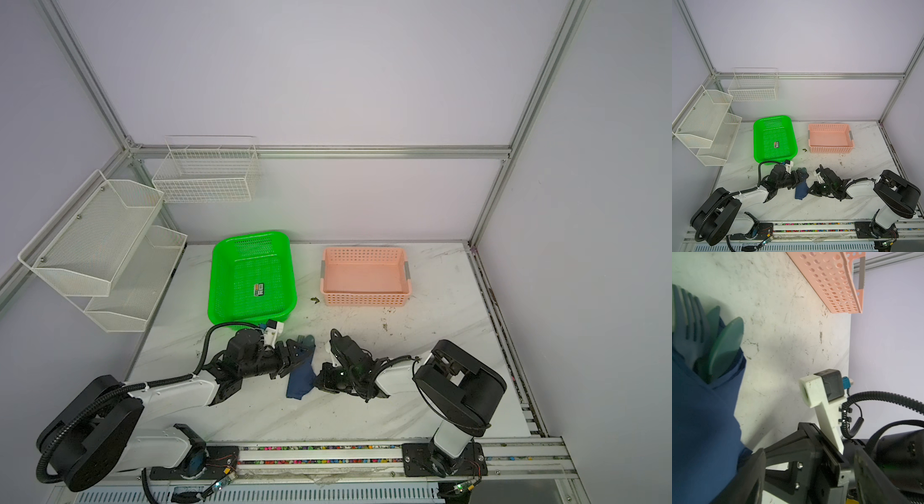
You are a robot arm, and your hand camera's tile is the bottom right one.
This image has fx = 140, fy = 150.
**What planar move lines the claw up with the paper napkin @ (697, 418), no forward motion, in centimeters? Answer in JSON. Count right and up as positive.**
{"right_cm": -7.9, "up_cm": 1.8}

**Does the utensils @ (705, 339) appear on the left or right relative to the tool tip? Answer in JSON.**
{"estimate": "left"}

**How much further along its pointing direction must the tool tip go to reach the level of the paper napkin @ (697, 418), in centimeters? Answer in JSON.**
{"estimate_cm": 1.6}

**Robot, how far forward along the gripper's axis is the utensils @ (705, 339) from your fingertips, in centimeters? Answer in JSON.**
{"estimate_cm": 5.0}

